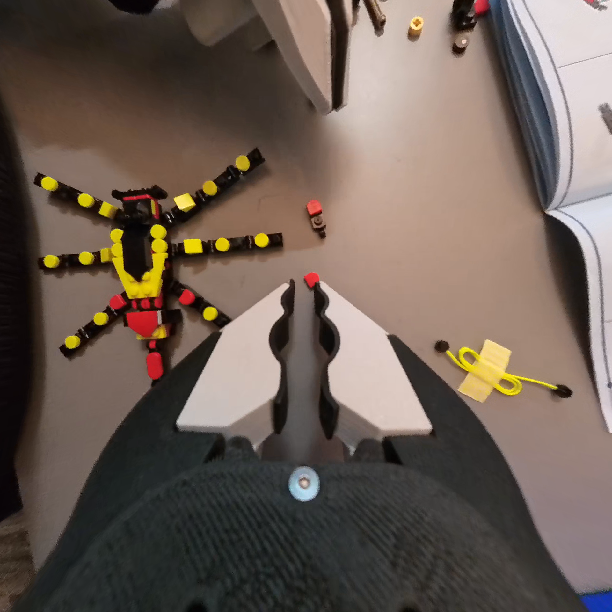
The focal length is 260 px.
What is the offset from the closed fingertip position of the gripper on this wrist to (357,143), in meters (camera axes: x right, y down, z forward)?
(0.031, -0.084, 0.003)

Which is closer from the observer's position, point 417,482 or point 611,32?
point 417,482

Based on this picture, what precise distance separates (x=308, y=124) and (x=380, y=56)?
58mm

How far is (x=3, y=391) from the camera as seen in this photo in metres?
0.157

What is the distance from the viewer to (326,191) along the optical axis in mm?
157

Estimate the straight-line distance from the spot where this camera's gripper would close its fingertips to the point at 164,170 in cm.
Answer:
11.6

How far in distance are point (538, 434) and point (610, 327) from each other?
0.227 ft

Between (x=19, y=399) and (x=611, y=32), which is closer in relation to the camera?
(x=611, y=32)

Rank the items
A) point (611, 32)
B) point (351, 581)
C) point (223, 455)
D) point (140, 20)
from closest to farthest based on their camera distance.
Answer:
point (351, 581)
point (223, 455)
point (611, 32)
point (140, 20)

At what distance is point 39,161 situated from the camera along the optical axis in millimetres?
170

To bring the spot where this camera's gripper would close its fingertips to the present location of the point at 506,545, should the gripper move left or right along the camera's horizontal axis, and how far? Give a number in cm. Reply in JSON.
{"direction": "right", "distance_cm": 3.3}

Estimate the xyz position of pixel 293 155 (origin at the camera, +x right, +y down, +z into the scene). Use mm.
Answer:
(-8, -93, 158)

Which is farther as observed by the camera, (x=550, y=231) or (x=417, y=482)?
(x=550, y=231)

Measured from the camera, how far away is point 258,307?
0.356ft

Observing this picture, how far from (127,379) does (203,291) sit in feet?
0.249

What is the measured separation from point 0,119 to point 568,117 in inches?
13.19

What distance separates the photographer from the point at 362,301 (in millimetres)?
155

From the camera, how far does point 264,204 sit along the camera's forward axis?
0.524 ft

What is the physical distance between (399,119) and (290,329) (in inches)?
5.58

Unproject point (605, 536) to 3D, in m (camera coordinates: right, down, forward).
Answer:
(0.167, 0.128, 0.143)

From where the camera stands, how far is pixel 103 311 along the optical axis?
162 mm

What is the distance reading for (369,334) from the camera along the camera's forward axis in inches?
3.69

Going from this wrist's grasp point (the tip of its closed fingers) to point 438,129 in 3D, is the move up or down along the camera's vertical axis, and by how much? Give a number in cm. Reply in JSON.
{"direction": "up", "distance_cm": 9.0}

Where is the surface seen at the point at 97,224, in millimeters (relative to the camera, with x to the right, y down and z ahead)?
(-136, -53, 167)

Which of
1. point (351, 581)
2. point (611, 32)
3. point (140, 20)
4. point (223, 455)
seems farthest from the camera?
point (140, 20)

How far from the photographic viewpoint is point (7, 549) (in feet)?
2.984

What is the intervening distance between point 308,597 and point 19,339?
0.220 meters
